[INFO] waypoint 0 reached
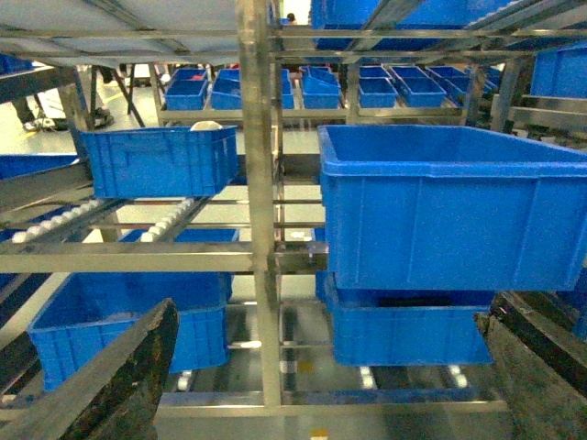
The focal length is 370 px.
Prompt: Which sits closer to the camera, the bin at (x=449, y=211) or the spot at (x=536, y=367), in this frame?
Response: The spot at (x=536, y=367).

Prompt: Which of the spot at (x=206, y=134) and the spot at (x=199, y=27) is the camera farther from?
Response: The spot at (x=206, y=134).

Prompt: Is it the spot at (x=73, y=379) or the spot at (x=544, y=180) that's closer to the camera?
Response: The spot at (x=73, y=379).

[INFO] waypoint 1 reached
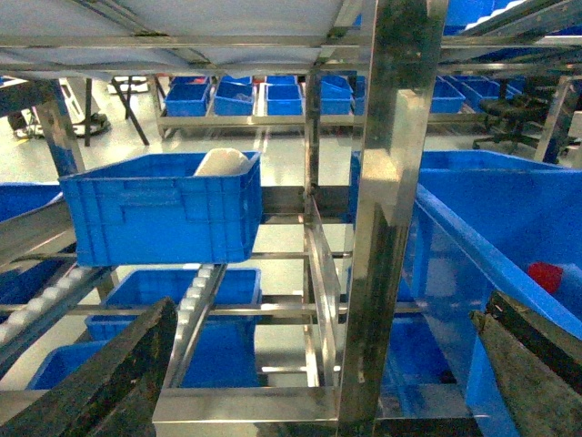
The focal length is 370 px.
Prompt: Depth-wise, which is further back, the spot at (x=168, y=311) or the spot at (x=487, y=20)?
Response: The spot at (x=487, y=20).

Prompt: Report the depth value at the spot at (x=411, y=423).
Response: Approximately 35.4 cm.

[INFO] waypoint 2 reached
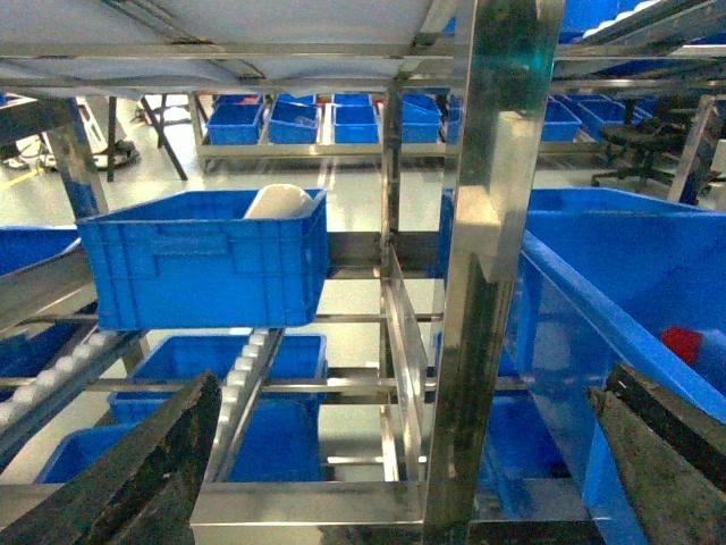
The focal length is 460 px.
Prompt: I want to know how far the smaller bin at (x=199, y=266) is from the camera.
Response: Approximately 63.0 cm.

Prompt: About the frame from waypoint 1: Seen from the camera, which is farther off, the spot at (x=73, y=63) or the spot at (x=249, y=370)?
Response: The spot at (x=249, y=370).

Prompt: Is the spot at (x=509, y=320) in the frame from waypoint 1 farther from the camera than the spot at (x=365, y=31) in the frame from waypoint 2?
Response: No.

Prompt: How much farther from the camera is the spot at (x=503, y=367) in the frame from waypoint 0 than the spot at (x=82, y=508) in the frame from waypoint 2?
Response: 3.2 cm.

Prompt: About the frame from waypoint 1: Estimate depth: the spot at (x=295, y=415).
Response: Approximately 35.8 cm.

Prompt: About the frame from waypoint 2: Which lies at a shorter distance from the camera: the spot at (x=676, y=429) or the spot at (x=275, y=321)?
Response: The spot at (x=676, y=429).

